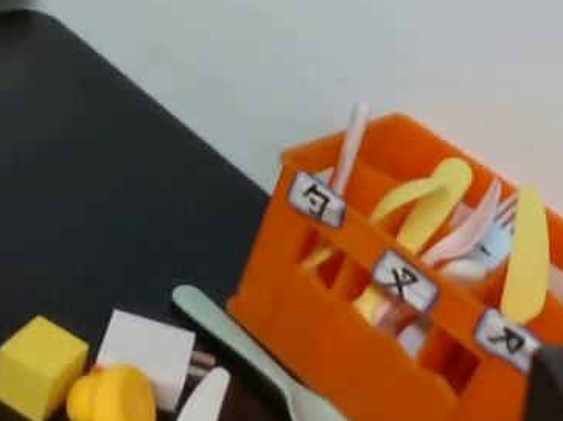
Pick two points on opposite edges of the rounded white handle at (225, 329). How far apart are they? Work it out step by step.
True size ≈ 9.4 cm
Edges: (176, 288), (290, 383)
Size in pixels = √((290 - 176)² + (383 - 288)²) = 148 px
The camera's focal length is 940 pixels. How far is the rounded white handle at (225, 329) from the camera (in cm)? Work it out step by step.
Depth = focal length · true size / size in pixels = 940 · 9.4 / 148 = 59.7 cm
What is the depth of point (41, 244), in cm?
60.8
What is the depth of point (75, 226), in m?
0.631
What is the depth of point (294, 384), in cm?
57.5
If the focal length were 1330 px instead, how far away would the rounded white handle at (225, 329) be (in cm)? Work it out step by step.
Depth = focal length · true size / size in pixels = 1330 · 9.4 / 148 = 84.5 cm
